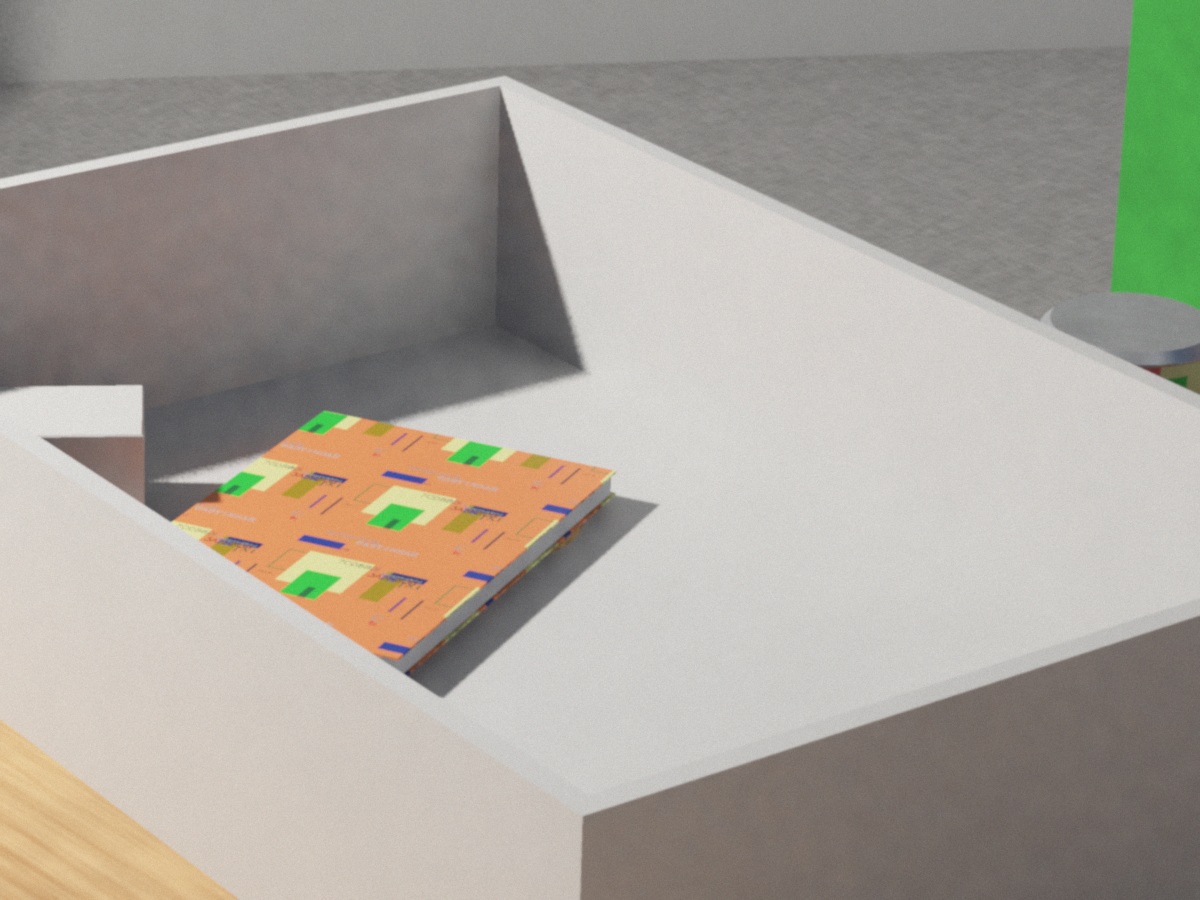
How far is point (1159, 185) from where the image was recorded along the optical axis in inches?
135.52

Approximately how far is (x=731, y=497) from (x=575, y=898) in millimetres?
522

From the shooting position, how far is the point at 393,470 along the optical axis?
1829mm

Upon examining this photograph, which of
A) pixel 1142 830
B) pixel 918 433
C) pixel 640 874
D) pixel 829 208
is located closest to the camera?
pixel 640 874

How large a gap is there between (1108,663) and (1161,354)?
0.296m

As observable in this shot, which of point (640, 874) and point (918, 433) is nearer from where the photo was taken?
point (640, 874)

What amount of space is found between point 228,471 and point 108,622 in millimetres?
308

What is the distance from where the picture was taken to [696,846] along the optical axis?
136.7cm

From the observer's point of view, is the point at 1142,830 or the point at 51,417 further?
the point at 51,417

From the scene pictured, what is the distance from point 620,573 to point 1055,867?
0.346 meters

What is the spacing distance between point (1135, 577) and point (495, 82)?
44.2cm

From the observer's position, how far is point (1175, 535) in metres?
1.675

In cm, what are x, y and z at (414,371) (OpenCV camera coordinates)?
(-8.4, -3.6, 197.1)

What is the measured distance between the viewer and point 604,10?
515.3 cm

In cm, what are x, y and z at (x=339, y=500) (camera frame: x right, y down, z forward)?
(-10.8, 2.1, 179.9)

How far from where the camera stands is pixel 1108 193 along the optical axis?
189.09 inches

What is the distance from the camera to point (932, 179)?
4.829 metres

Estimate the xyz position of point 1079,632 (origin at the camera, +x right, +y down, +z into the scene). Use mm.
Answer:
(191, 73, 1734)

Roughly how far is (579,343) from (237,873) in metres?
0.509

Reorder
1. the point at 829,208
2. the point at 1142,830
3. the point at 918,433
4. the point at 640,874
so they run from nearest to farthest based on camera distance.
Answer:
the point at 640,874 < the point at 1142,830 < the point at 918,433 < the point at 829,208

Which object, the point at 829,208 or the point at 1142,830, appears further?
the point at 829,208

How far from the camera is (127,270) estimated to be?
189.0 cm

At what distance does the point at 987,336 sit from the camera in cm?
174.0
